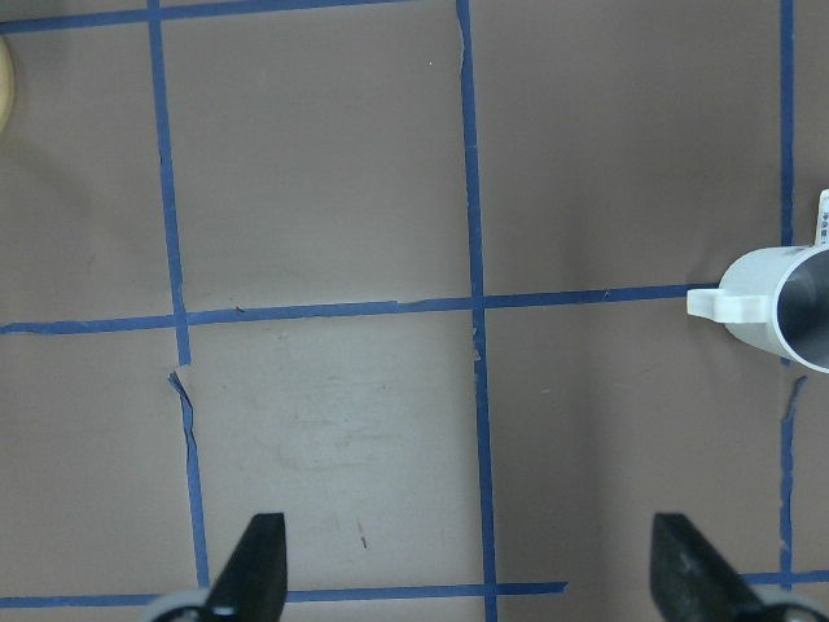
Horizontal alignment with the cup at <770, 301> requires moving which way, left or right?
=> right
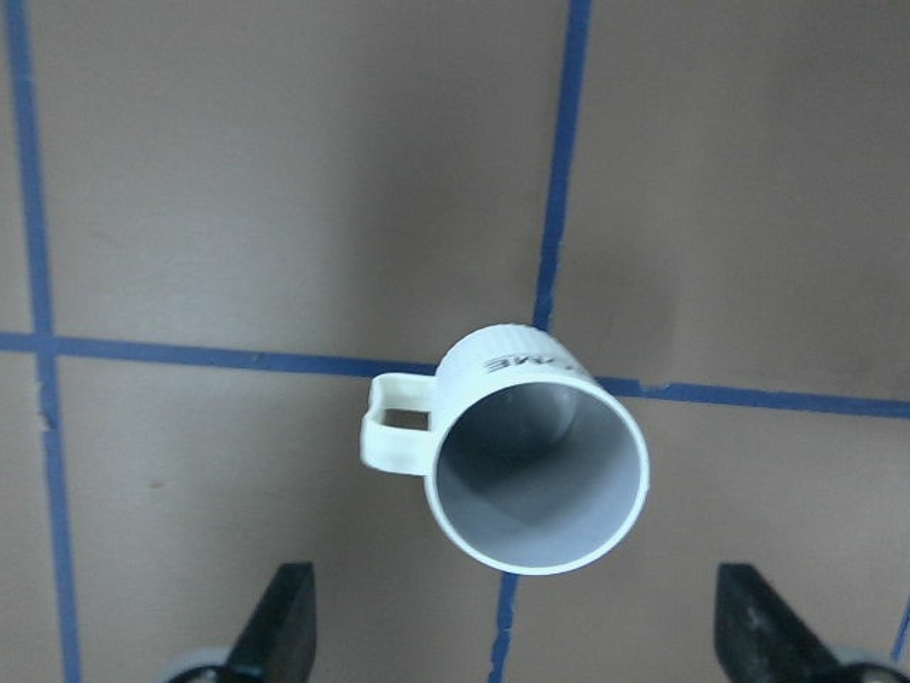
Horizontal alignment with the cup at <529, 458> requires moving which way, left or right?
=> right
